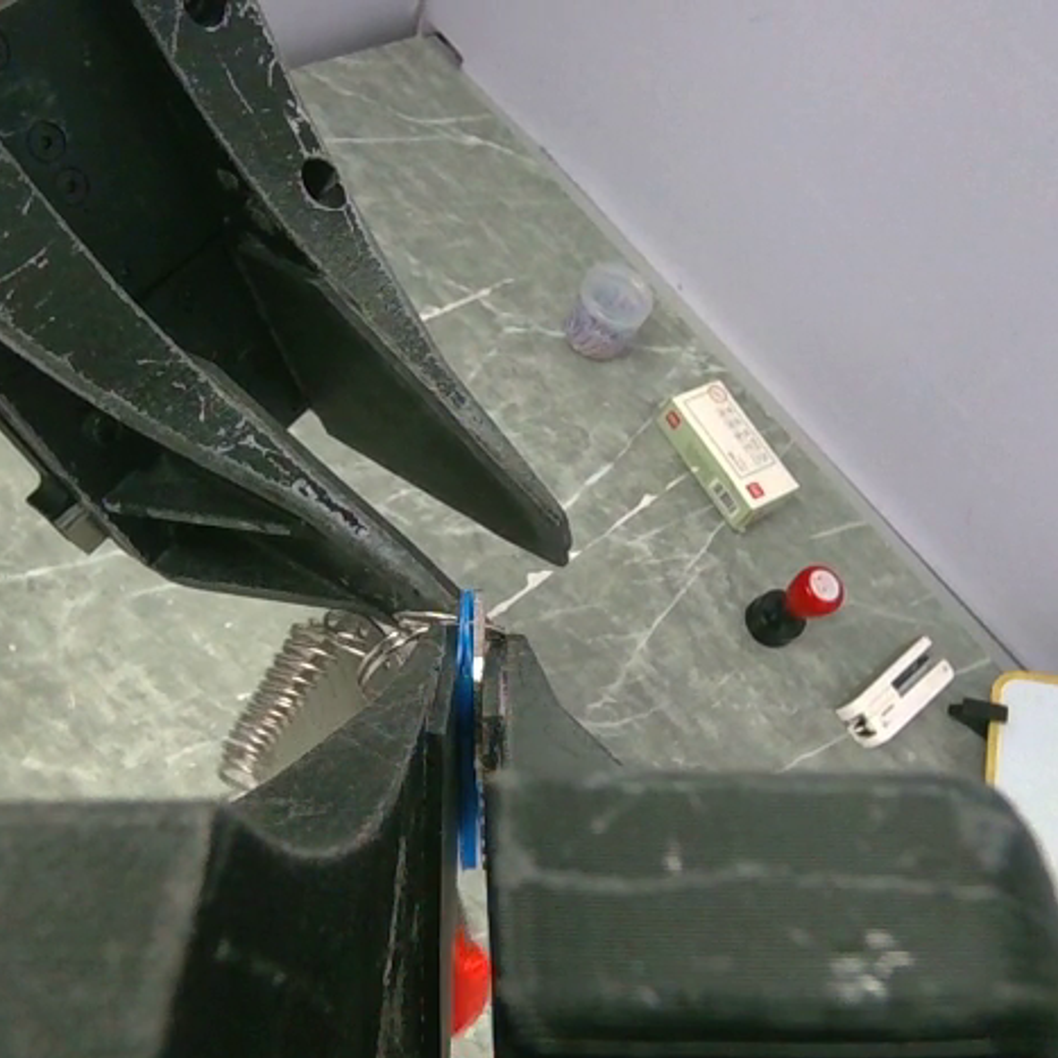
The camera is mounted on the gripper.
**Suppose a robot must pull the white clip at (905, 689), not push it, so it ends up further off-centre in the image. Which side of the white clip should the gripper hold, left or right?**
right

**Should a planner that only sees the right half of the picture be able to grasp the white clip?**
yes

